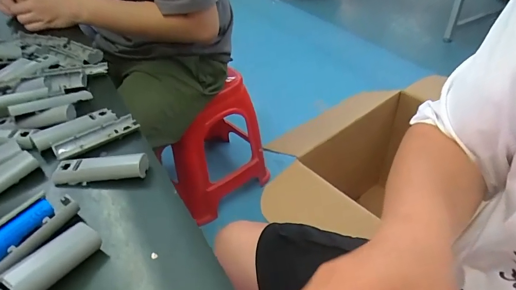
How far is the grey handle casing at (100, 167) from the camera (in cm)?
40.1
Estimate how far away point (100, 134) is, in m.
0.44
